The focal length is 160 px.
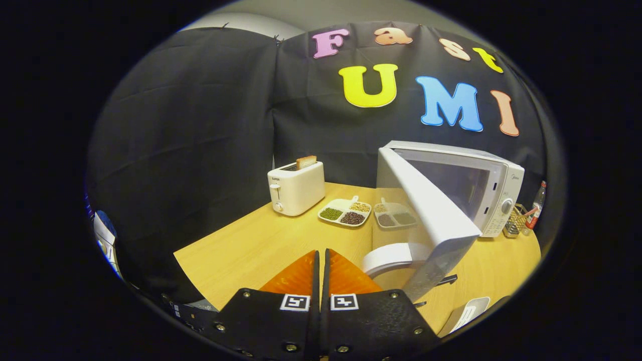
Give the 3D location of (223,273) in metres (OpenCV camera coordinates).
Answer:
(-0.233, 0.224, 0.269)

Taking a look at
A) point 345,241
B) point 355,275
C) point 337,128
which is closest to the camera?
point 355,275

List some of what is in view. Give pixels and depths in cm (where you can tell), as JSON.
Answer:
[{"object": "microwave", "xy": [481, 185]}, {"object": "small wire basket", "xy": [515, 220]}, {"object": "wooden table", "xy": [251, 251], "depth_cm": 35.6}, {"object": "white toaster", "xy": [296, 188], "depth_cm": 47.5}, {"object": "divided plate", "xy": [344, 211], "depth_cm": 52.2}, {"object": "white handle", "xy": [388, 256]}]

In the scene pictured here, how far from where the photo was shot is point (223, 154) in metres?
0.678

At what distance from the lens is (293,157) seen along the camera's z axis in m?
0.945

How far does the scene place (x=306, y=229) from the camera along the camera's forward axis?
45.2cm

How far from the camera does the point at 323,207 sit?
552 millimetres

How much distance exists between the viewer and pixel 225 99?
59.6cm

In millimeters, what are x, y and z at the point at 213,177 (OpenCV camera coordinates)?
(-537, -54, 653)

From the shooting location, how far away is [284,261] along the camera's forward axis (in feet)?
1.060

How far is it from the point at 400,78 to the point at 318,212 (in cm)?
81.2

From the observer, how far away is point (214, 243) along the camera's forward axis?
37.5 centimetres

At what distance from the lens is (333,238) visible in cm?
40.0

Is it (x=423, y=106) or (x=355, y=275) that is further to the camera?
(x=423, y=106)

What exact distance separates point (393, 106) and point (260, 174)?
32.45 inches

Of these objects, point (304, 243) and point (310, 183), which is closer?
point (304, 243)

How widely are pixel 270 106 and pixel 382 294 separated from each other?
106.1cm

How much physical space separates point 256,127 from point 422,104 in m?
0.871
